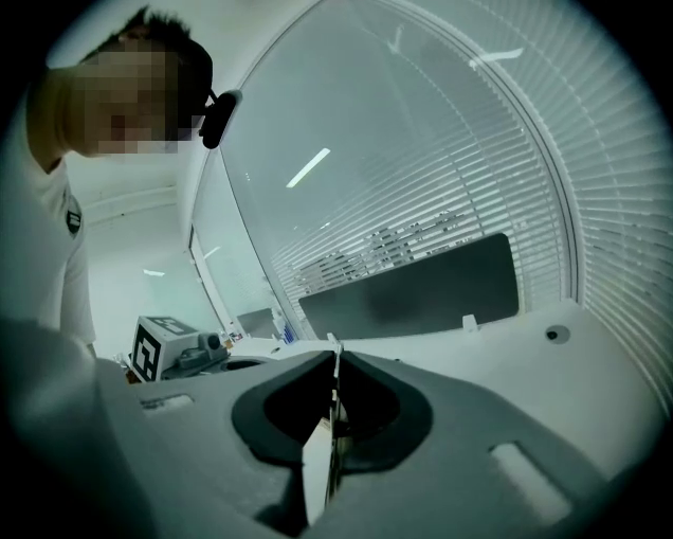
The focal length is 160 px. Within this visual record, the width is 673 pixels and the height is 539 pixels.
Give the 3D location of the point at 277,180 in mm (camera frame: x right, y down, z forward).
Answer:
(-250, -379, 610)

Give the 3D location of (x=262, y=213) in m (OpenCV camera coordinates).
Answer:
(-0.363, -0.277, 0.727)

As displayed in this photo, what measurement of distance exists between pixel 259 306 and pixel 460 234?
3.872 ft

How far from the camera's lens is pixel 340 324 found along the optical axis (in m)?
0.680

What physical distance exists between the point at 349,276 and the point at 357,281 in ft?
0.109

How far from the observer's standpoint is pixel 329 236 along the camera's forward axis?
1.891ft

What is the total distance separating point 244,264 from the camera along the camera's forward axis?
979mm

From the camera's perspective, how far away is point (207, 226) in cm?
116.6

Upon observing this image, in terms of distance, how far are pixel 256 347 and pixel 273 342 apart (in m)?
0.176

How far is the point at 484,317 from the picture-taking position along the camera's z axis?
368 millimetres

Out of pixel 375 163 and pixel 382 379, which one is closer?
pixel 382 379

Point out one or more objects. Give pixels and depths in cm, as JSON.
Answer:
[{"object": "dark panel", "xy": [421, 297], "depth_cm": 45.8}]

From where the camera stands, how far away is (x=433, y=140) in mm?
306

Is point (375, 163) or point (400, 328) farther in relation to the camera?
point (400, 328)

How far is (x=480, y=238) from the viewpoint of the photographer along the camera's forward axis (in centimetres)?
32.9

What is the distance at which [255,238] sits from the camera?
0.826 m

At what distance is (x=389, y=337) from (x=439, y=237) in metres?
0.391
